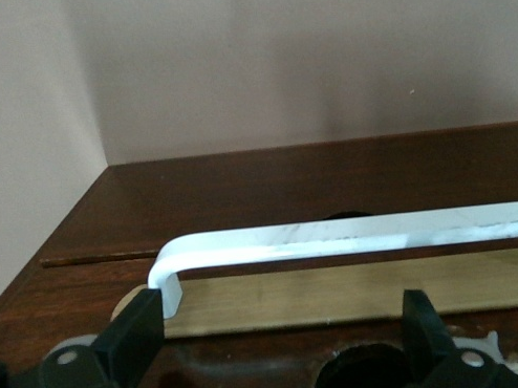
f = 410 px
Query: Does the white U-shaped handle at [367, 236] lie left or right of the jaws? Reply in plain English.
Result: Relative to the gripper, the white U-shaped handle at [367, 236] is on the right.
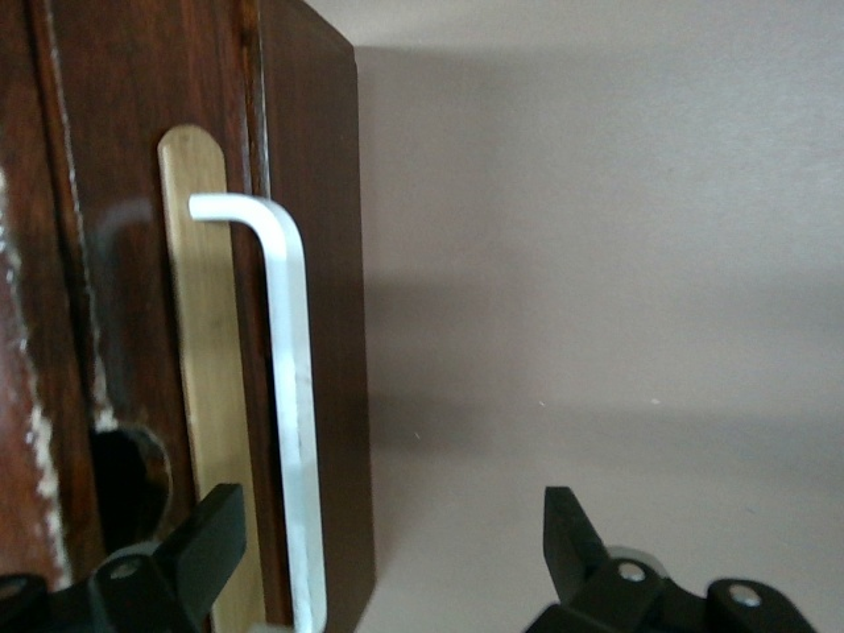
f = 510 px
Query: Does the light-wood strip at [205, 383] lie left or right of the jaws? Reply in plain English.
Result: Relative to the gripper, the light-wood strip at [205, 383] is on the left.
